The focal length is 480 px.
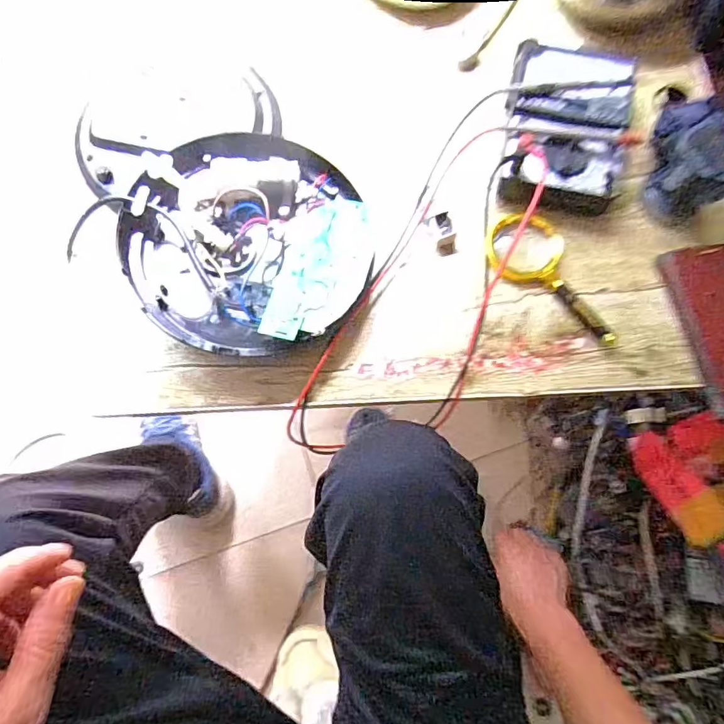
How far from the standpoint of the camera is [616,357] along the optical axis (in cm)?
43.9

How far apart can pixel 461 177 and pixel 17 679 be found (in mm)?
486

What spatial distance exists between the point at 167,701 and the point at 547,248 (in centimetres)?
52.1

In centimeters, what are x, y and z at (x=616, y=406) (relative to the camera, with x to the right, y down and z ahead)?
(40.5, 7.1, 76.4)

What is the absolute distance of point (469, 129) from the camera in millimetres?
470

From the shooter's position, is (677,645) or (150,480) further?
(677,645)

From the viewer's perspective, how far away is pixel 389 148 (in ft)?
1.649

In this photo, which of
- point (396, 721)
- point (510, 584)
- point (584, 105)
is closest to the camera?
point (396, 721)

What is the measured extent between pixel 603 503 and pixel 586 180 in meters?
0.518

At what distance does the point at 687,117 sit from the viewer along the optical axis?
1.370ft

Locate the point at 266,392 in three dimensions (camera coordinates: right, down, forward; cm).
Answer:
(-8.6, 2.8, 43.4)

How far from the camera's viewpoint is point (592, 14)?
54.0cm

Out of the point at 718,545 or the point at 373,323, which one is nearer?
the point at 373,323

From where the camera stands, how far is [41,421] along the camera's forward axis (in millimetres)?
980

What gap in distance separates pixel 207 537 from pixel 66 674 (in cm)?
47.8

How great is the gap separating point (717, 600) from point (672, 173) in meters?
0.570

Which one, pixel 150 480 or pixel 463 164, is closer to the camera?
pixel 463 164

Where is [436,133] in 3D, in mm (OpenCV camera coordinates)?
(78, -238, 499)

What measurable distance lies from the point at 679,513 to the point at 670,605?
148 millimetres

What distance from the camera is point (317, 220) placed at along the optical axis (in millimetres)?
447

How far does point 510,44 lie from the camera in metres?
0.530

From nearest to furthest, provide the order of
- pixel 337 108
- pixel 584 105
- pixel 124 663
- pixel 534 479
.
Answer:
pixel 124 663 < pixel 584 105 < pixel 337 108 < pixel 534 479

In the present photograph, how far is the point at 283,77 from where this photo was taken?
0.529m
